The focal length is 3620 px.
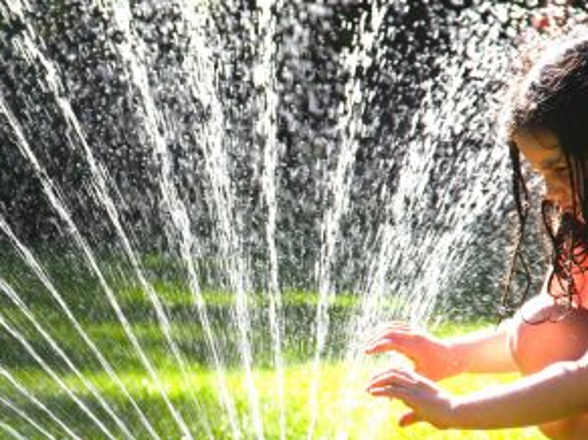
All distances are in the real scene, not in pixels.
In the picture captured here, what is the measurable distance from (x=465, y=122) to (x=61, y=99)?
14.7ft

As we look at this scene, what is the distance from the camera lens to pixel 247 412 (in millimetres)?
9881

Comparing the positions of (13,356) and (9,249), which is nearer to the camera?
(13,356)

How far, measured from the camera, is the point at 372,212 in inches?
672

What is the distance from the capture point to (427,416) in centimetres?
578

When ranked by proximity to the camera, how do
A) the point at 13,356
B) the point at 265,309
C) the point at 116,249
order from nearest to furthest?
the point at 13,356, the point at 265,309, the point at 116,249

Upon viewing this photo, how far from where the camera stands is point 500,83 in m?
13.6

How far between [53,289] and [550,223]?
7910mm

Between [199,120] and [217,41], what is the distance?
1.39 meters

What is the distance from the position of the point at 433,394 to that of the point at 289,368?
20.0 feet

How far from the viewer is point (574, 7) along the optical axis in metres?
13.5

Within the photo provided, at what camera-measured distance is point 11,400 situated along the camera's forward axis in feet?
33.8

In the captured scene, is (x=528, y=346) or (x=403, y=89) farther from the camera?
(x=403, y=89)

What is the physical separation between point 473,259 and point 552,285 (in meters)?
7.79

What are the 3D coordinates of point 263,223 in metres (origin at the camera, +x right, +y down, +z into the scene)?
(-0.16, 0.02, 18.61)

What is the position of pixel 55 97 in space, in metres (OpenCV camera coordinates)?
(-1.27, -0.65, 19.34)

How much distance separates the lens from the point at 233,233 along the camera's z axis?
16633 mm

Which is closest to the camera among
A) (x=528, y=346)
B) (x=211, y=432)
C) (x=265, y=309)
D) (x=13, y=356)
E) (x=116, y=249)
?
(x=528, y=346)

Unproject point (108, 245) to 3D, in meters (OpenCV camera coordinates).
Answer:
(-0.93, 0.13, 18.07)

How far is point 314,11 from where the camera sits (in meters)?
22.1

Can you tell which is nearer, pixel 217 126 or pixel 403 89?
pixel 217 126

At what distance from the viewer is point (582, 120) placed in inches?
248

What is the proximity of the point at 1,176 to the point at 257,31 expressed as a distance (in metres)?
1.66
